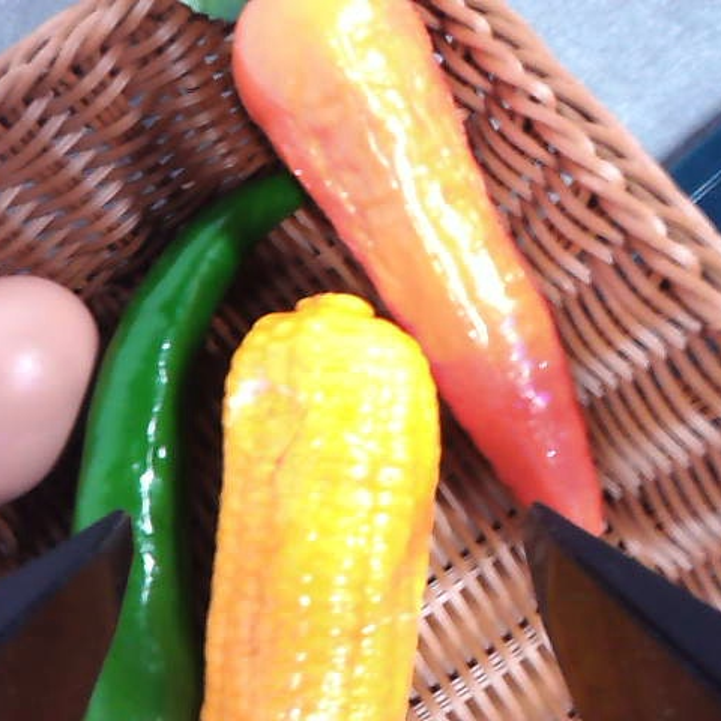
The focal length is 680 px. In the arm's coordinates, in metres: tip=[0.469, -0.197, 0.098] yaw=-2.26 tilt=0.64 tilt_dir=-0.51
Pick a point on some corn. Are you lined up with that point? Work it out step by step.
Corn: pixel (331, 427)
Spot straight below the gripper: (342, 527)
Gap right in the picture ≈ -0.002 m
Gap up in the picture ≈ 0.019 m
Picture right, in the arm's axes = (cos(yaw), sin(yaw)) = (cos(-2.26), sin(-2.26)) = (-0.636, -0.772)
Picture up, in the arm's axes = (-sin(yaw), cos(yaw)) = (0.772, -0.636)
Move = gap right × picture right + gap up × picture up = -0.002 × (-0.636, -0.772) + 0.019 × (0.772, -0.636) = (0.016, -0.011) m
Goal = tip + move = (0.469, -0.197) + (0.016, -0.011) = (0.485, -0.208) m
Length of the move = √(0.016² + (-0.011)²) = 0.019 m
Lined up (within 0.02 m)? 0.019 < 0.02, so yes
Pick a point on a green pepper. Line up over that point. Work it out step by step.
Green pepper: pixel (150, 676)
Spot straight below the gripper: (342, 527)
Gap right in the picture ≈ -0.045 m
Gap up in the picture ≈ -0.030 m
Picture right, in the arm's axes = (cos(yaw), sin(yaw)) = (cos(-2.26), sin(-2.26)) = (-0.636, -0.772)
Picture up, in the arm's axes = (-sin(yaw), cos(yaw)) = (0.772, -0.636)
Move = gap right × picture right + gap up × picture up = -0.045 × (-0.636, -0.772) + (-0.030) × (0.772, -0.636) = (0.005, 0.054) m
Goal = tip + move = (0.469, -0.197) + (0.005, 0.054) = (0.474, -0.143) m
Length of the move = √(0.005² + 0.054²) = 0.054 m
Already lined up (within 0.02 m)? 0.054 ≥ 0.02, so no
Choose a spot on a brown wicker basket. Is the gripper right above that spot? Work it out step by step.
Brown wicker basket: pixel (57, 165)
Spot straight below the gripper: (342, 527)
Gap right in the picture ≈ -0.071 m
Gap up in the picture ≈ 0.089 m
Picture right, in the arm's axes = (cos(yaw), sin(yaw)) = (cos(-2.26), sin(-2.26)) = (-0.636, -0.772)
Picture up, in the arm's axes = (-sin(yaw), cos(yaw)) = (0.772, -0.636)
Move = gap right × picture right + gap up × picture up = -0.071 × (-0.636, -0.772) + 0.089 × (0.772, -0.636) = (0.114, -0.002) m
Goal = tip + move = (0.469, -0.197) + (0.114, -0.002) = (0.583, -0.199) m
Length of the move = √(0.114² + (-0.002)²) = 0.114 m
Lined up (within 0.02 m)? 0.114 ≥ 0.02, so no
